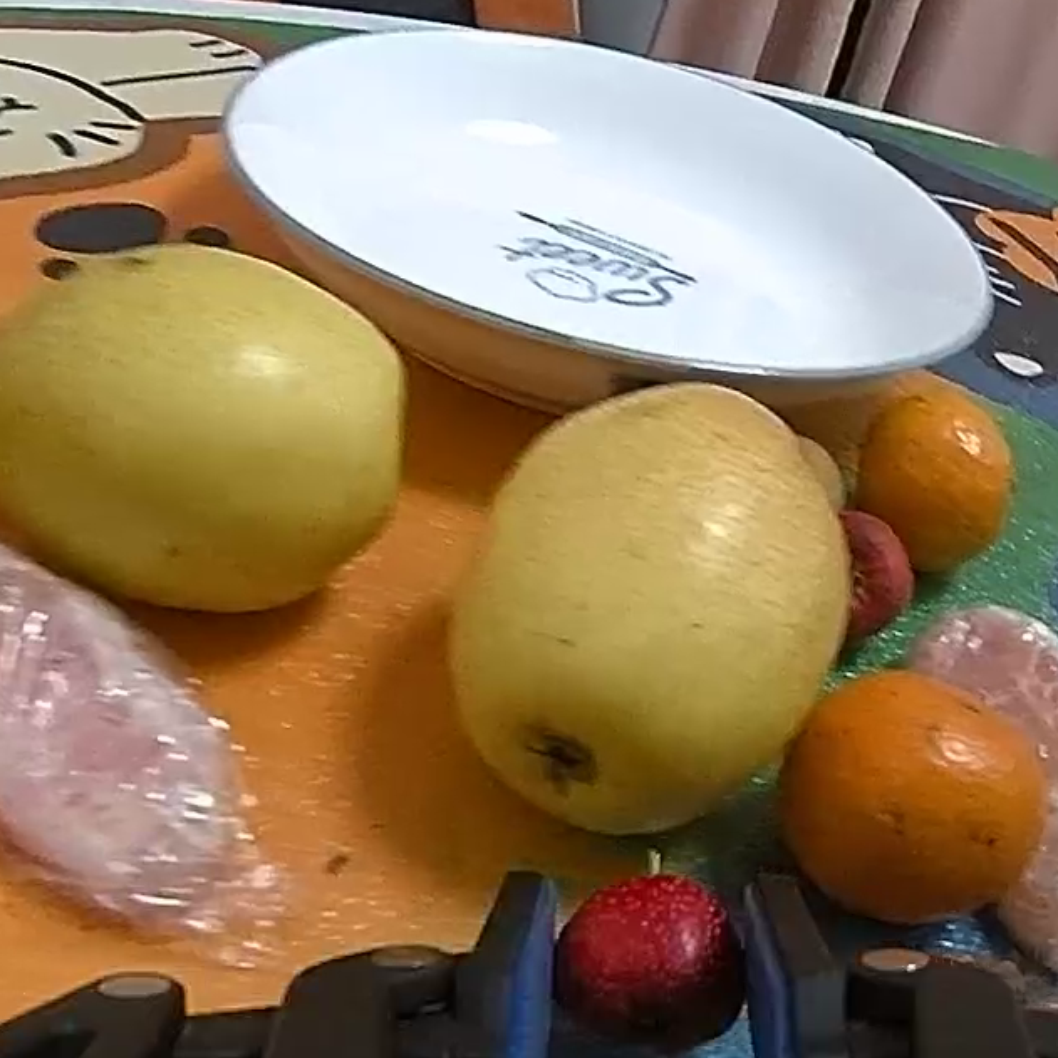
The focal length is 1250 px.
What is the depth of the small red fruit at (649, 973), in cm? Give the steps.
Physical size ≈ 1.9 cm
Opposite edges: (649, 874), (649, 1045)
Size in the image = 1045 - 874 = 171 px
Depth = focal length × physical size / size in the image = 1250 × 1.9 / 171 = 13.9 cm
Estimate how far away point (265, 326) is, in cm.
19.0
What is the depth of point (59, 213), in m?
0.30
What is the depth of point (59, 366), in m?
0.18
